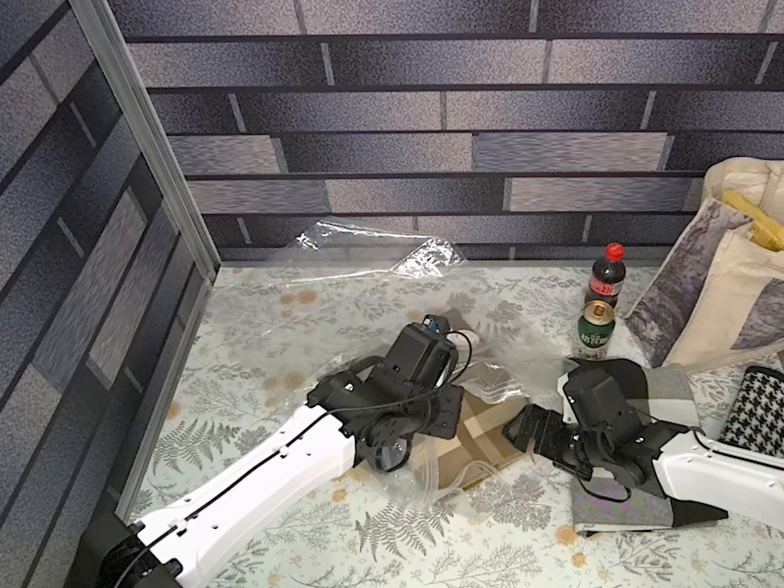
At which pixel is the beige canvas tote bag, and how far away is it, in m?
(775, 243), 0.920 m
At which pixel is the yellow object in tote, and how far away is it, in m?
(761, 229), 0.933 m
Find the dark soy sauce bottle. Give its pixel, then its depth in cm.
(607, 280), 107.0 cm
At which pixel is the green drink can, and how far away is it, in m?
(596, 325), 0.992 m
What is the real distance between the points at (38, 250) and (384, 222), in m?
0.60
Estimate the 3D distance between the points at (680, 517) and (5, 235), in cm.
97.1
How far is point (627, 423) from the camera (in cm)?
71.5
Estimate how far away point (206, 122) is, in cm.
102.0
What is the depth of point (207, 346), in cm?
110.8
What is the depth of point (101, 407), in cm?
91.2
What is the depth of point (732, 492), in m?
0.56
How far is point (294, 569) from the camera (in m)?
0.85
